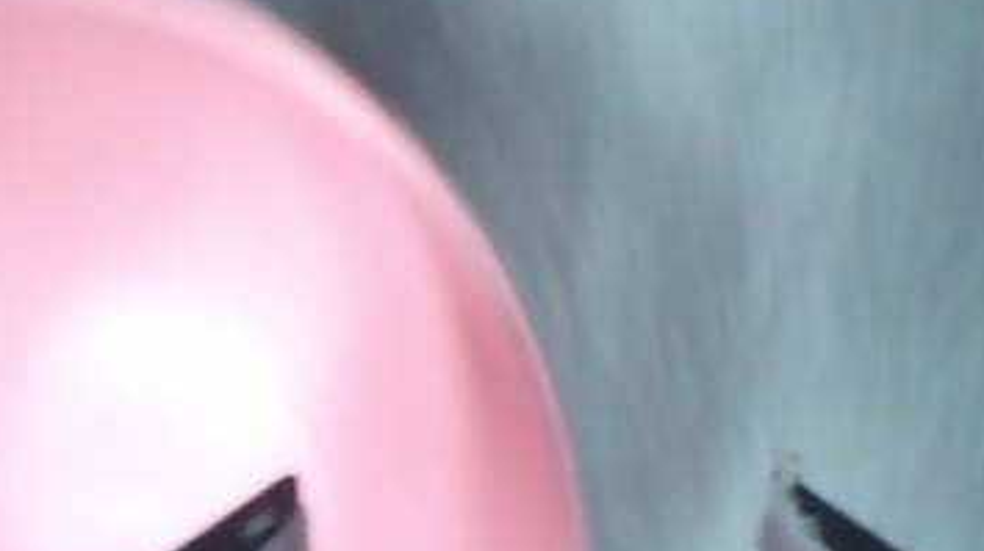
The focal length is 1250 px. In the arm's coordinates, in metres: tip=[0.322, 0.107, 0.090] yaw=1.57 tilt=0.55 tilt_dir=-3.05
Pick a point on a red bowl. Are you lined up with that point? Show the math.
Red bowl: pixel (31, 256)
Spot straight below the gripper: (552, 502)
Gap right in the image ≈ -0.079 m
Gap up in the image ≈ 0.036 m
Image right, in the arm's axes = (cos(yaw), sin(yaw)) = (cos(1.57), sin(1.57)) = (0.001, 1.000)
Image up, in the arm's axes = (-sin(yaw), cos(yaw)) = (-1.000, 0.001)
Move = gap right × image right + gap up × image up = -0.079 × (0.001, 1.000) + 0.036 × (-1.000, 0.001) = (-0.036, -0.079) m
New position = tip + move = (0.322, 0.107) + (-0.036, -0.079) = (0.286, 0.028) m
Length of the move = √((-0.036)² + (-0.079)²) = 0.087 m
Lined up (within 0.02 m)? 0.087 ≥ 0.02, so no
